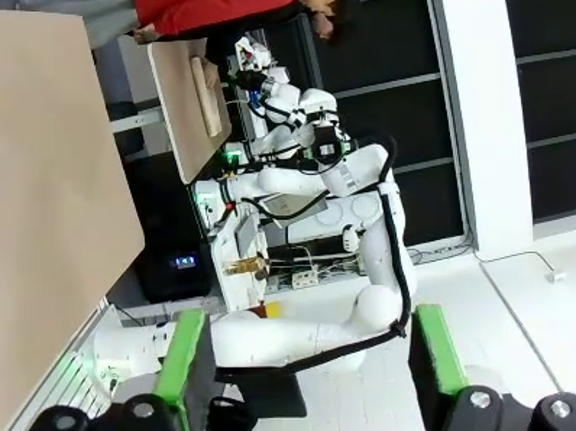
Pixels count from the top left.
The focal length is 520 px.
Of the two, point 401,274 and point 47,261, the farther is point 401,274.
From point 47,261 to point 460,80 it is 419cm.
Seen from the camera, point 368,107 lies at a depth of 466cm.
